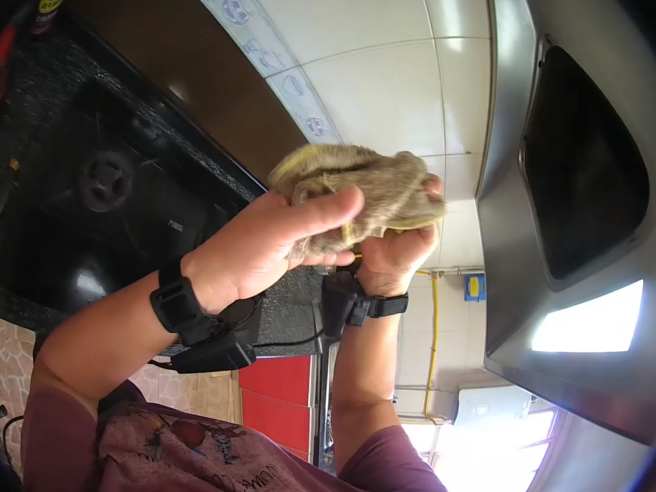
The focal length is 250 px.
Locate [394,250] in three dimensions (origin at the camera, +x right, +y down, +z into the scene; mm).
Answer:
(66, 5, 242)

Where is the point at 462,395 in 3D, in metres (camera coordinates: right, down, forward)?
(0.891, 0.978, 1.269)

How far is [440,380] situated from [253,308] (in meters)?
1.437

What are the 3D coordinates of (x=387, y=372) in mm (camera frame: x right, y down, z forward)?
(78, 163, 290)

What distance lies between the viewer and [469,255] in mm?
1410

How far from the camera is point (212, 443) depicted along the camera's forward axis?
179mm

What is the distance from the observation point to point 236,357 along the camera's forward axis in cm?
16.6

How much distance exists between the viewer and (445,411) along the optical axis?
4.476 ft

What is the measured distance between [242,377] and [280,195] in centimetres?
178.6

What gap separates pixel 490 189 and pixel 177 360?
75.7 centimetres

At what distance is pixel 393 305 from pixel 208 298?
0.185 metres

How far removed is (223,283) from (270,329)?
0.780m

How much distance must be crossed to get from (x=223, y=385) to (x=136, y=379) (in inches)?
28.01

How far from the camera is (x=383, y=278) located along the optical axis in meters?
0.258

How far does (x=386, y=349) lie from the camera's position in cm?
28.2

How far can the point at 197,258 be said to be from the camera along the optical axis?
15.9 cm

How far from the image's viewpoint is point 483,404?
111.3 cm

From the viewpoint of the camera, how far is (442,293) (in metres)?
1.602
